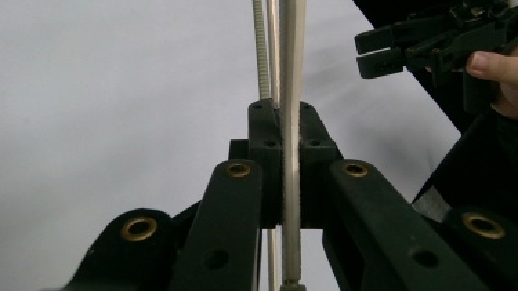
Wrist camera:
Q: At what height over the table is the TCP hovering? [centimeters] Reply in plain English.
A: The drop is 17.4 cm.
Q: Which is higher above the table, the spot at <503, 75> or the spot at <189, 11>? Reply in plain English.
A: The spot at <503, 75> is higher.
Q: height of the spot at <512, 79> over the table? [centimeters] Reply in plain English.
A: Its height is 17.3 cm.
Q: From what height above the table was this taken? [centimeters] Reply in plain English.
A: It's 25.2 cm up.
